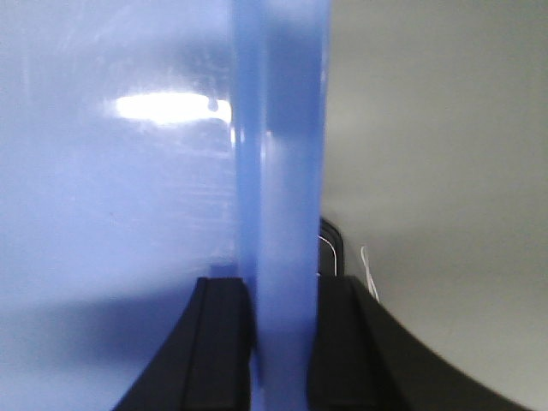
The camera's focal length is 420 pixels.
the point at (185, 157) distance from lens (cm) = 13
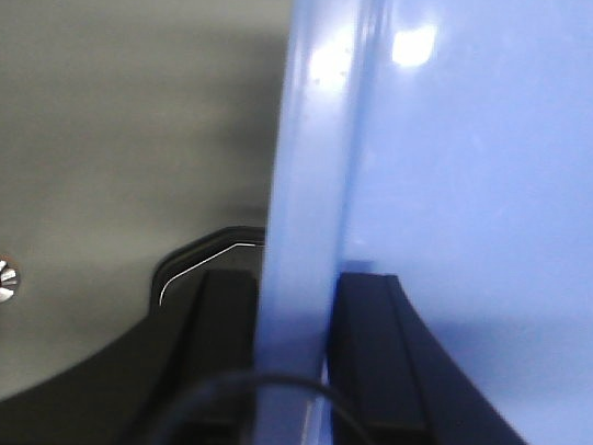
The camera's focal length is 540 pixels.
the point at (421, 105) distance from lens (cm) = 13
